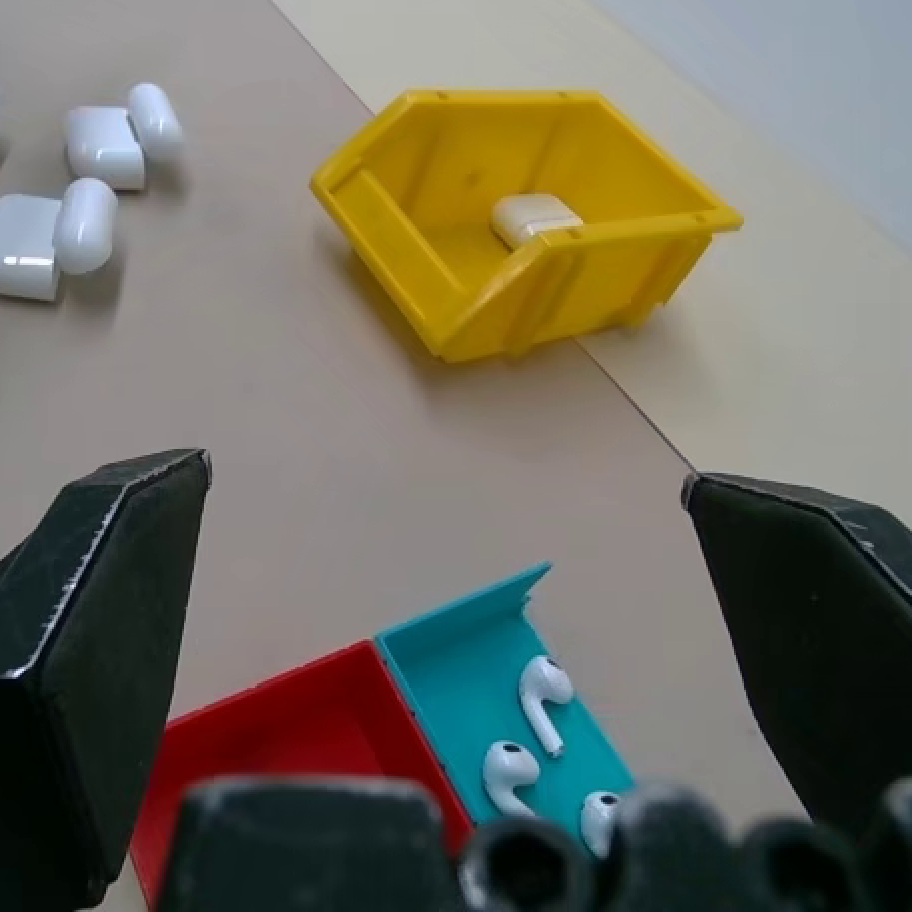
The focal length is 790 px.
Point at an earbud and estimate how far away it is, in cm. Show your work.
Pixel: (512, 766)
Endpoints: (484, 777), (538, 777)
Apparent size = 538 - 484 = 54 px
Actual size ≈ 1.6 cm
Depth = focal length × actual size / apparent size = 790 × 1.6 / 54 = 23.4 cm
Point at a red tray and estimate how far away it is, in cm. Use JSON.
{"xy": [333, 716], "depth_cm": 22.5}
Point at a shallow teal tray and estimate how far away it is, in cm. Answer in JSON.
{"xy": [458, 660], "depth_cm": 25.2}
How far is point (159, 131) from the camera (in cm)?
35.1
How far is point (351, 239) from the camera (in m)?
0.352
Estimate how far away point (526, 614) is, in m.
0.274
